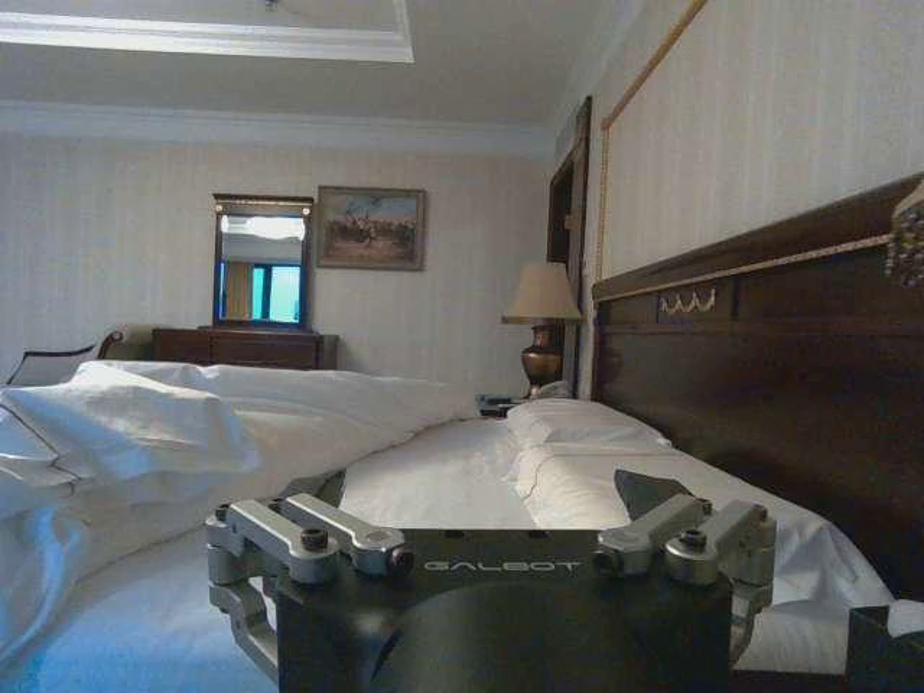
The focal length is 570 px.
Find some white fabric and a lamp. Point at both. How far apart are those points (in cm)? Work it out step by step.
White fabric: pixel (537, 422), depth ≈ 180.7 cm
Lamp: pixel (543, 303), depth ≈ 283.4 cm
Offset in the image plane ≈ 49.4 cm
Depth offset = 283.4 - 180.7 = 102.7 cm
Distance = √(offset in the image plane² + depth offset²) = √(49.4² + 102.7²) = 114.0 cm
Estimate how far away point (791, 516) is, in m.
0.83
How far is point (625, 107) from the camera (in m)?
2.41
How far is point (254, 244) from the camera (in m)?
4.19
